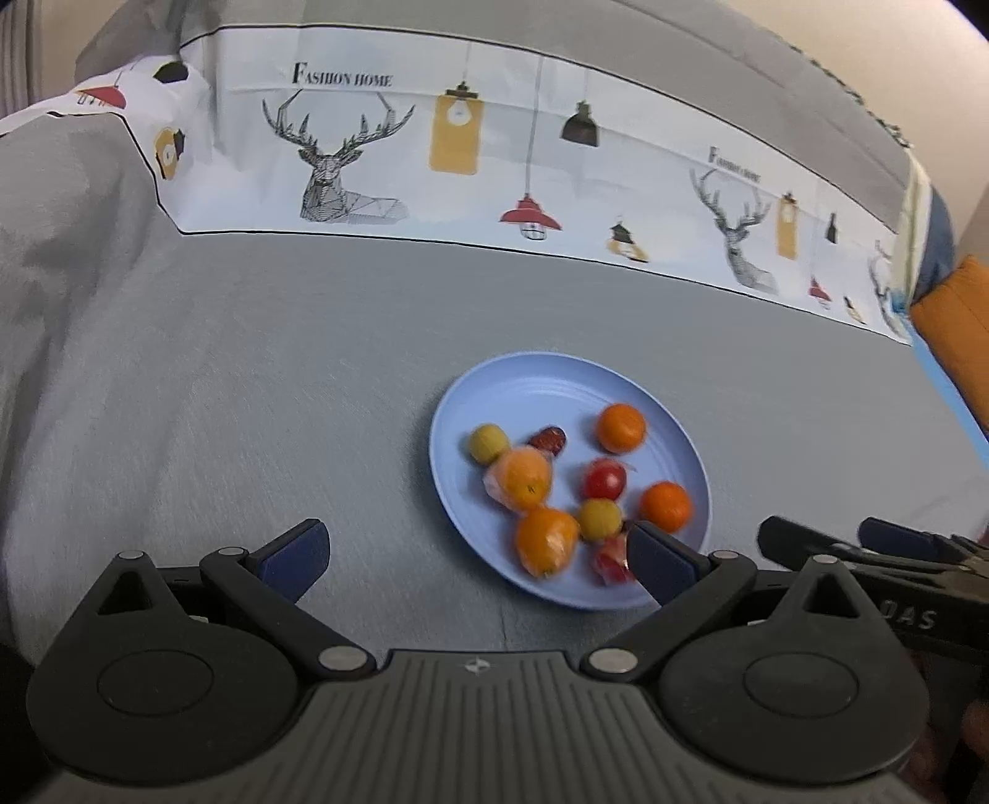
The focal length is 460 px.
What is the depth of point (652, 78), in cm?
51.1
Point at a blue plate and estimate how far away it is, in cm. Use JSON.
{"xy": [526, 392], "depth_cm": 34.4}
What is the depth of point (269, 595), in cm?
7.5
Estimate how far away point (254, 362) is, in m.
0.312
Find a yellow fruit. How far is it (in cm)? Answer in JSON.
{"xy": [599, 517], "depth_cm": 26.7}
